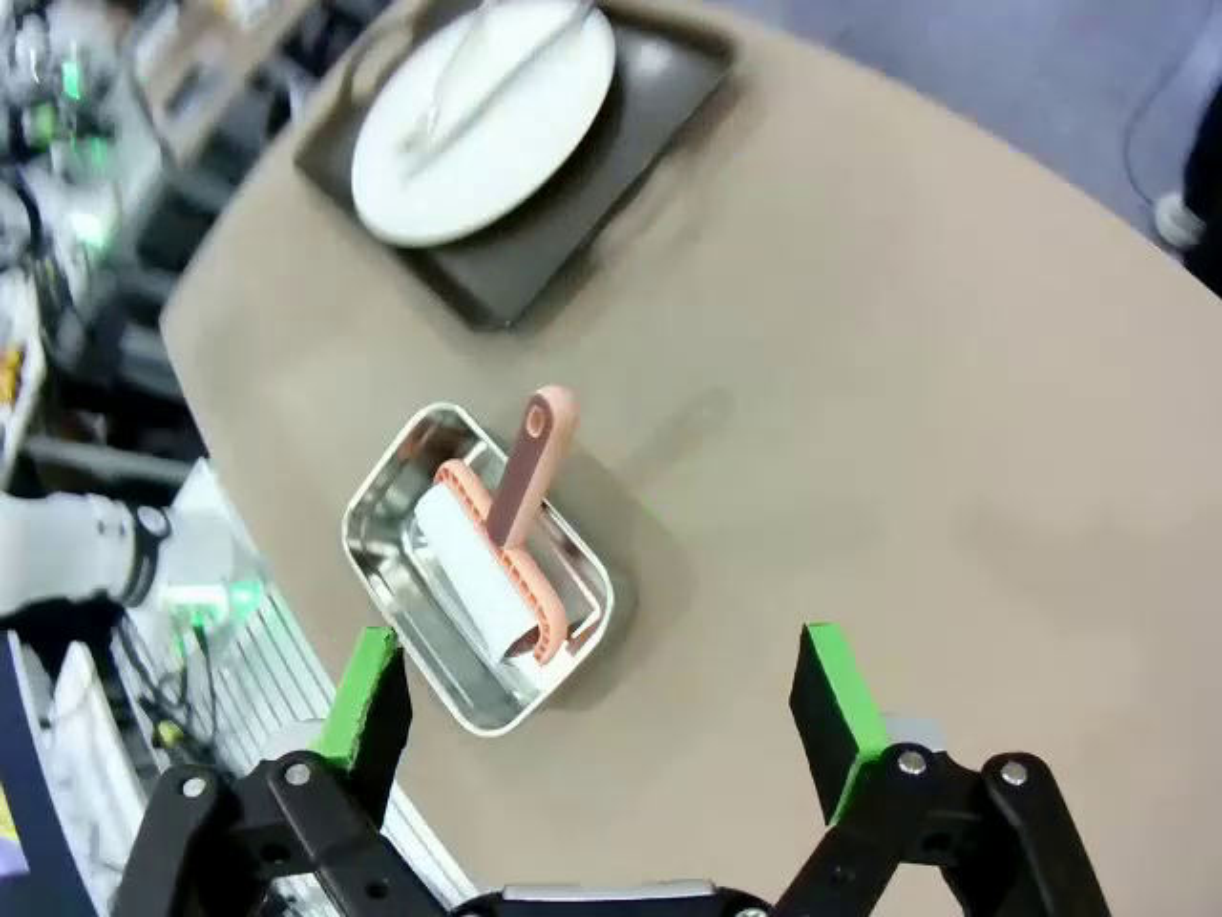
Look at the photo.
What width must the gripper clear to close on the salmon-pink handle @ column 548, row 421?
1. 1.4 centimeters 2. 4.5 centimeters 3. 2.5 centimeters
3. 2.5 centimeters
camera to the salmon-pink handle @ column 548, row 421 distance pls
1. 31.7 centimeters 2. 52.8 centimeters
1. 31.7 centimeters
